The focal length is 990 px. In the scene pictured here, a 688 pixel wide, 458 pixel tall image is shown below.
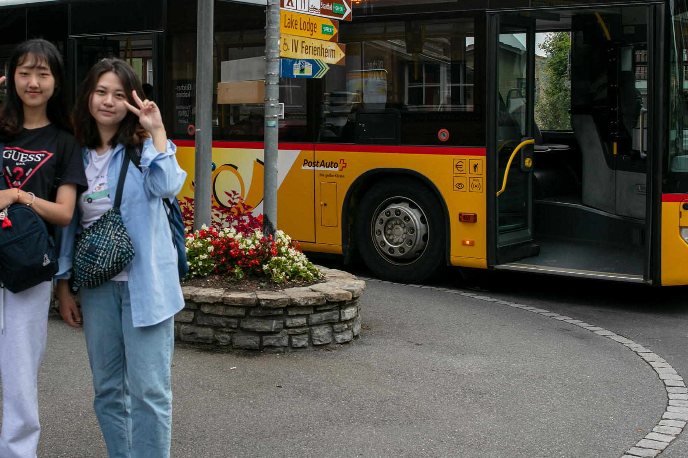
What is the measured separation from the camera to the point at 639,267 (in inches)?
333

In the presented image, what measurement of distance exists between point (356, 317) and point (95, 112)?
11.6 feet

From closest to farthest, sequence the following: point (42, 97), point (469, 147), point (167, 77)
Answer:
point (42, 97) → point (469, 147) → point (167, 77)

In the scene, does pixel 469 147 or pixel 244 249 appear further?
pixel 469 147

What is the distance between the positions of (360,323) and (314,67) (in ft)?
6.31

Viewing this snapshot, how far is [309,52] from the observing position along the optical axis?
7260mm

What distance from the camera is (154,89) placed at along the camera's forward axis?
35.0ft

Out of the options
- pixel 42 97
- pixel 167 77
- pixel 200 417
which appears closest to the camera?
pixel 42 97

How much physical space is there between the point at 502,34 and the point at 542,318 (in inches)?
101

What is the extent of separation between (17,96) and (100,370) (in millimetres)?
1077

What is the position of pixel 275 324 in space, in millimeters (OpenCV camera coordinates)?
(-437, 605, 6319)

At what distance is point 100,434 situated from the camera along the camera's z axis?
4598mm

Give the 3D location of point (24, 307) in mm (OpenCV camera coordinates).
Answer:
(-1169, 290, 3571)

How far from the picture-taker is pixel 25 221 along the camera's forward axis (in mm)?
3464

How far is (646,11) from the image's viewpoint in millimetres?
8005

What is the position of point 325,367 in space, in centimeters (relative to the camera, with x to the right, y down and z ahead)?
(-12, 84, 607)

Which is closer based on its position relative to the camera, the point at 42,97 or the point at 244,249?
the point at 42,97

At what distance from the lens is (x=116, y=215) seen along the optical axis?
359 centimetres

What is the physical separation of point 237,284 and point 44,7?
6.38 m

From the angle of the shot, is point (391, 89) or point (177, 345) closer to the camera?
point (177, 345)

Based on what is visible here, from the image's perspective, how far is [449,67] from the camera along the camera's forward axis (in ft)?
29.3

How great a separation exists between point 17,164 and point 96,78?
0.43 m

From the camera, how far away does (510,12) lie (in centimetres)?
866
